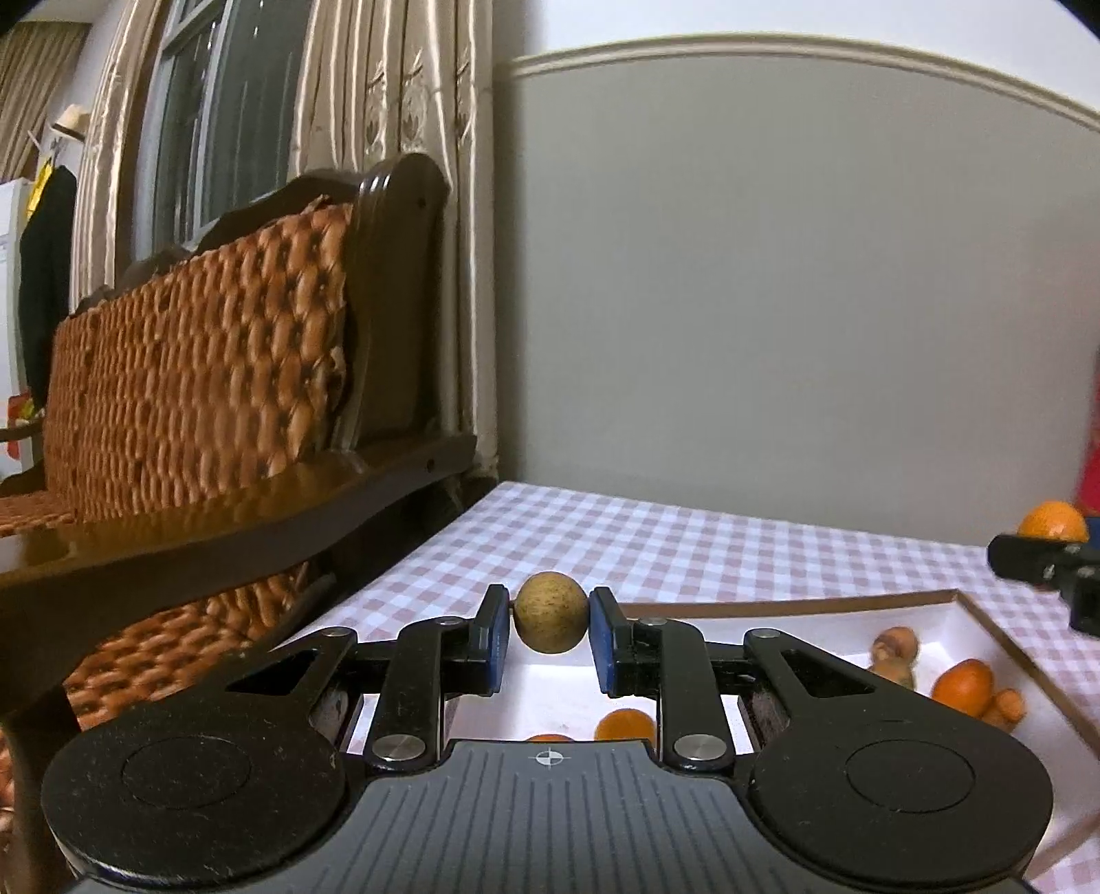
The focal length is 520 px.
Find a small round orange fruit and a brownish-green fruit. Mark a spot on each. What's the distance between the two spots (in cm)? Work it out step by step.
Small round orange fruit: at (620, 724), depth ≈ 21.5 cm
Brownish-green fruit: at (551, 603), depth ≈ 14.1 cm
Difference across the image ≈ 8.4 cm
Depth difference = 21.5 − 14.1 = 7.4 cm
Straight-line distance = √(difference across the image² + depth difference²) = √(8.4² + 7.4²) = 11.2 cm
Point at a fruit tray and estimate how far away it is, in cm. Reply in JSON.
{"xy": [551, 693], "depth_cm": 27.2}
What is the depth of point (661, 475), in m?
0.597
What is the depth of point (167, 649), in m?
0.474
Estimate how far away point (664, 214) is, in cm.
51.1
